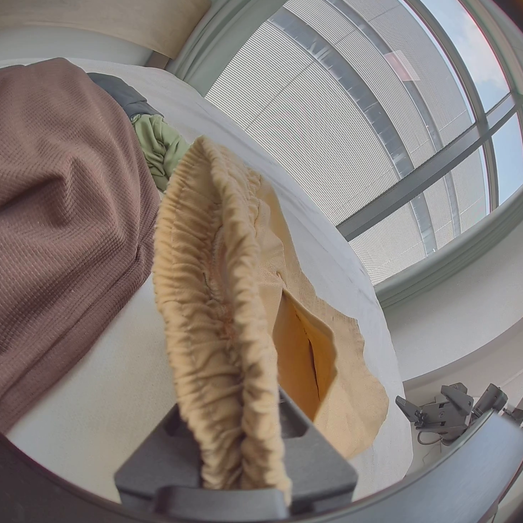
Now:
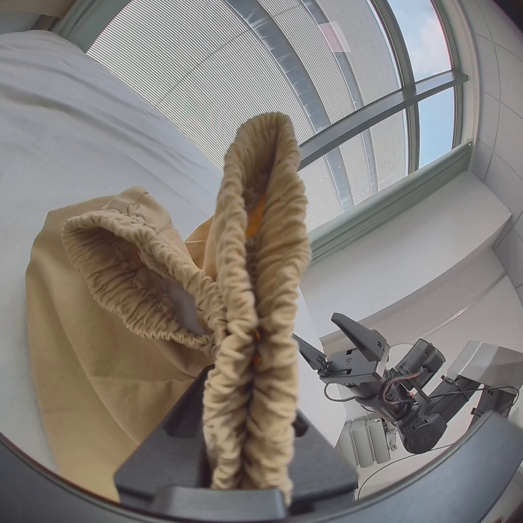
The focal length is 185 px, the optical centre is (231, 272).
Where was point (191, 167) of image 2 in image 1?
[310, 219]
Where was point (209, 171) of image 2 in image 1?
[318, 220]
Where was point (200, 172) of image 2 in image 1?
[315, 223]
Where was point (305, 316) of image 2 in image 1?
[395, 359]
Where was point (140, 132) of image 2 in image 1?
[278, 189]
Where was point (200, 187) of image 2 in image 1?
[321, 238]
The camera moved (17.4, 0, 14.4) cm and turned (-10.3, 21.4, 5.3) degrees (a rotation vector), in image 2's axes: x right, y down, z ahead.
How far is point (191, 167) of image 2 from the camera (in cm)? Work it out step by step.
Match in image 1: (310, 219)
Lens distortion: too large to triangulate
Depth by eye ~ 61.6 cm
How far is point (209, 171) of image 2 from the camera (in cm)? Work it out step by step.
Match in image 1: (318, 220)
Lens distortion: too large to triangulate
Depth by eye ~ 78.6 cm
